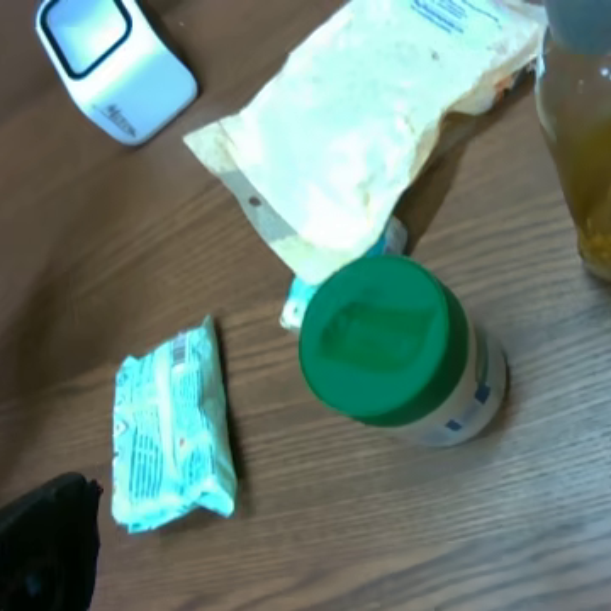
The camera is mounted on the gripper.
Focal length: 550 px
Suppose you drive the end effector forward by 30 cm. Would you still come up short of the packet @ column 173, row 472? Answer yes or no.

no

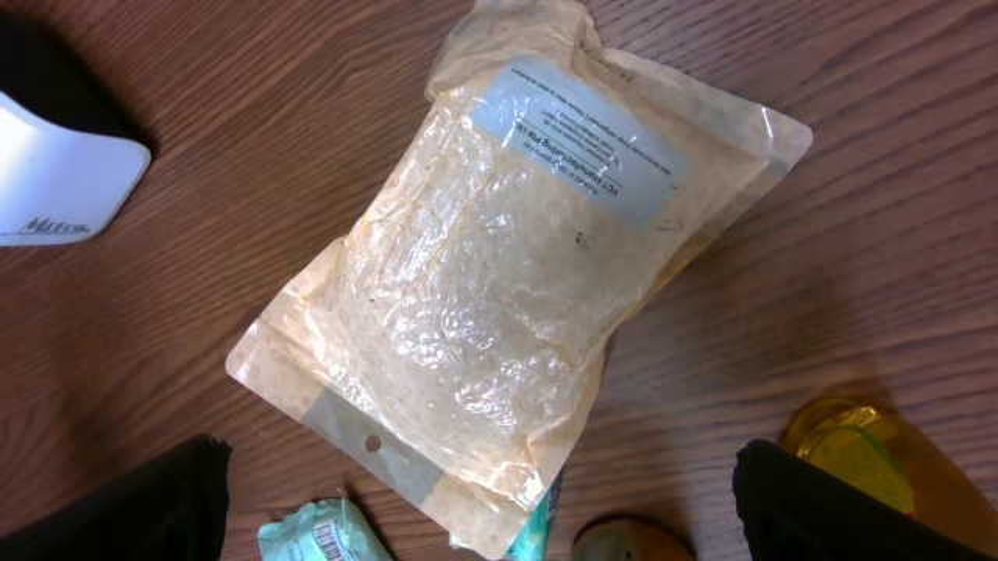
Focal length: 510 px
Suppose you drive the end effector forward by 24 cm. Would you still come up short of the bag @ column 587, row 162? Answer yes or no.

no

